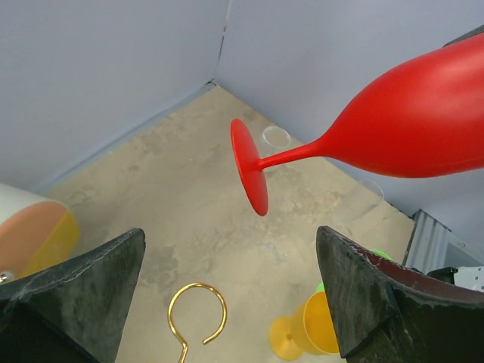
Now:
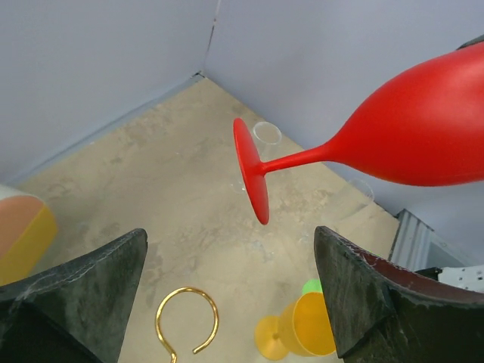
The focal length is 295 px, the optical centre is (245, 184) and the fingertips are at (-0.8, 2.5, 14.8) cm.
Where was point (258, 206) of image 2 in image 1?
[256, 202]
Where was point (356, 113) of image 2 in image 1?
[346, 110]
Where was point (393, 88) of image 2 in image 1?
[379, 85]
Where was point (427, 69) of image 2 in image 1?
[412, 67]
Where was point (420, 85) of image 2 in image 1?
[404, 81]
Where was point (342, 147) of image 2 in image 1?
[333, 142]
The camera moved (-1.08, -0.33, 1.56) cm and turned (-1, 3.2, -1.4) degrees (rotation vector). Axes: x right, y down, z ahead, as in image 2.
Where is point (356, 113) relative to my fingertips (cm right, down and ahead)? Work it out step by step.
In image 1: (346, 110)
Lens distortion: small
Corrected for the turn = (346, 110) rotated by (1, -3.2, 1.4) degrees = (330, 108)
Shift in x = 330 - 356 = -26 px
Pixels from centre = 330 - 245 = 85 px
Depth = (focal length * move right - pixels from centre * move ahead) / shift = (295 * (-1.08) - 85 * 1.56) / (-26) = (-318.6 - 132.6) / (-26) = -451.2 / (-26) = 17.4 cm
Right of the camera = (x - centre x) * depth / focal length = (356 - 245) * 17.4 / 295 = 6.5 cm
Down from the camera = (y - centre y) * depth / focal length = (113 - 184) * 17.4 / 295 = -4.2 cm
From the fingertips = (right, down, depth) - fingertips = (6.5, -4.2, 17.4) - (-0.8, 2.5, 14.8) = (7.3, -6.7, 2.6) cm
Between the fingers? no
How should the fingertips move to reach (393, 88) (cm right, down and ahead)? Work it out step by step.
In image 1: (379, 85)
Lens distortion: small
Corrected for the turn = (379, 85) rotated by (1, -3.2, 1.4) degrees = (363, 85)
Shift in x = 363 - 393 = -30 px
Pixels from centre = 363 - 245 = 118 px
Depth = (focal length * move right - pixels from centre * move ahead) / shift = (295 * (-1.08) - 118 * 1.56) / (-30) = (-318.6 - 184.08) / (-30) = -502.68 / (-30) = 16.8 cm
Right of the camera = (x - centre x) * depth / focal length = (393 - 245) * 16.8 / 295 = 8.4 cm
Down from the camera = (y - centre y) * depth / focal length = (88 - 184) * 16.8 / 295 = -5.5 cm
From the fingertips = (right, down, depth) - fingertips = (8.4, -5.5, 16.8) - (-0.8, 2.5, 14.8) = (9.2, -8.0, 2.0) cm
Between the fingers? no
